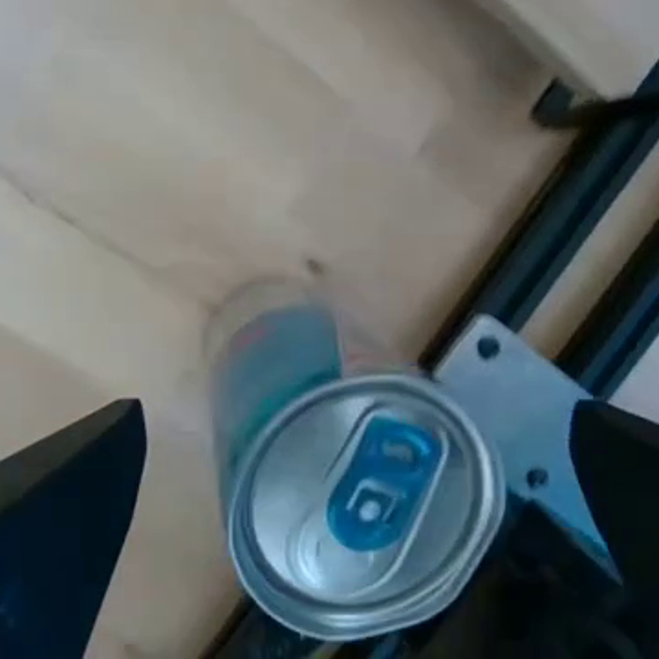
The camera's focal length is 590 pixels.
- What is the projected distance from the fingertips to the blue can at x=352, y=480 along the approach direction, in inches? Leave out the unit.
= 0.6
